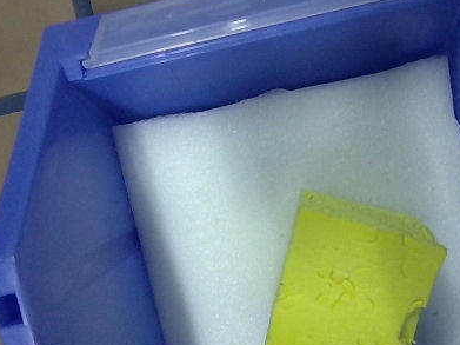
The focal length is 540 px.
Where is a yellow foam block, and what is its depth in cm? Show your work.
Pixel: (355, 285)
Edge pixels: (282, 268), (427, 302)
Size in the image = √((427 - 282)² + (302 - 268)²) = 149 px
Real size ≈ 6.0 cm
Distance from the camera = focal length × real size / size in the image = 540 × 6.0 / 149 = 21.7 cm
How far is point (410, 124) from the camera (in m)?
0.272
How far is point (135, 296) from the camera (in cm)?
26.6
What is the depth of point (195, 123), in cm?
27.6
